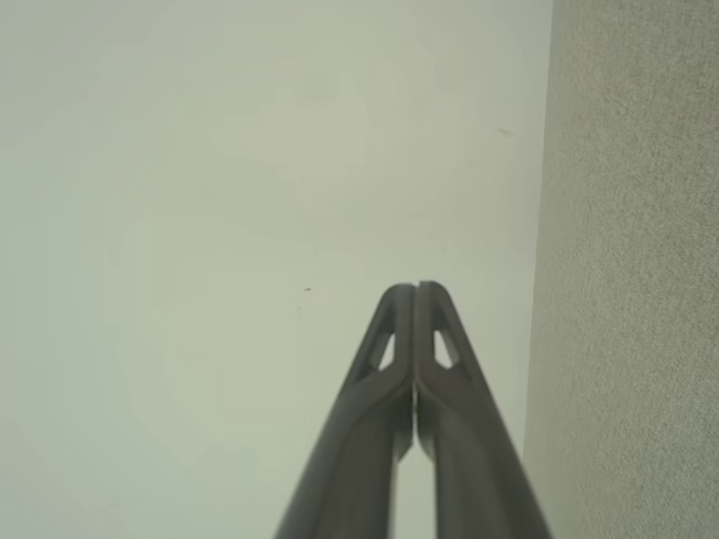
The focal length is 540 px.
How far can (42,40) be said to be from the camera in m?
0.473

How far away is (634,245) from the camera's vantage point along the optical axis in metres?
0.257

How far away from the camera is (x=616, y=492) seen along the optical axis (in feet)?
0.930

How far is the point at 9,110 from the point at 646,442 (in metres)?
0.537

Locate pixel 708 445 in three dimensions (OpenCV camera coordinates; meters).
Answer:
(0.137, 0.070, 0.196)

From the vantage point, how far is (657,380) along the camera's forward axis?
23.4cm

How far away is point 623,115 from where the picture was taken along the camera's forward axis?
26.5 cm

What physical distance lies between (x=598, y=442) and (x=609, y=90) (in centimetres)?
20.4

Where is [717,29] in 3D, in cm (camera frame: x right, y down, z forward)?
(12.9, -8.8, 18.2)

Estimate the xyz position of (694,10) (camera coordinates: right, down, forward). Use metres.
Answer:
(0.129, -0.101, 0.196)

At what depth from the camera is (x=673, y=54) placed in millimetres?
212

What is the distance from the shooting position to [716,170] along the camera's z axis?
0.612ft

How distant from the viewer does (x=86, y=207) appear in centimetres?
52.2

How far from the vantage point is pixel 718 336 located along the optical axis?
0.619ft

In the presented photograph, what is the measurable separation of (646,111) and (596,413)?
177mm
